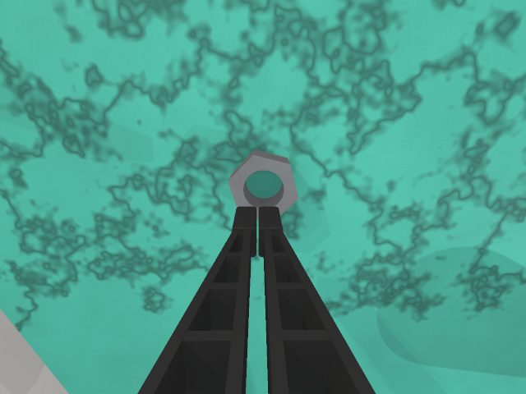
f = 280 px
<question>Is the gripper to the left of the spot at <348, 22> in the image?
a. No
b. Yes</question>
<answer>b.</answer>
<question>How far do the fingertips need to slide left or right to match up with the nut? Roughly is fine.</question>
<answer>right by 5 mm</answer>
<question>Tool tip moves 20 mm along its heading. Still short of the spot at <235, 24> afterwards?
a. No
b. Yes</question>
<answer>b.</answer>
<question>How do I reposition the tool tip sideways and up or down so it's aimed at the spot at <235, 24>?
a. left by 10 mm / down by 86 mm
b. left by 10 mm / up by 86 mm</question>
<answer>b.</answer>
